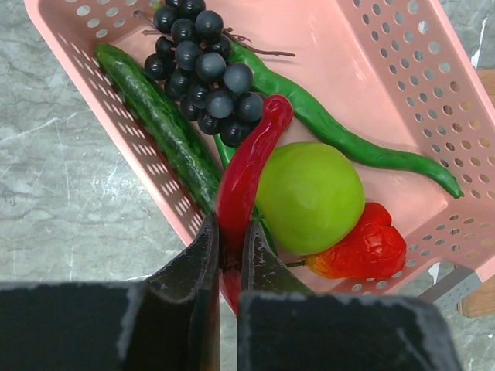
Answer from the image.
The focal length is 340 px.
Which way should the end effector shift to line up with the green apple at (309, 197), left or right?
right

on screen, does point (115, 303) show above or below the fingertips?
below

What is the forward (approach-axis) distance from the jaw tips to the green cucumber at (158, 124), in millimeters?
102 millimeters

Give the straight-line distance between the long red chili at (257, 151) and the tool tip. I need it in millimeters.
42 millimeters

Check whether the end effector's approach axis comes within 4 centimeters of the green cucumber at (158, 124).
nope

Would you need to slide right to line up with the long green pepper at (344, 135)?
yep

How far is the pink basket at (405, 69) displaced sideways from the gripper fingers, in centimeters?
12.1 centimeters right

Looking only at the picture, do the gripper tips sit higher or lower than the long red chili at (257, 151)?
lower

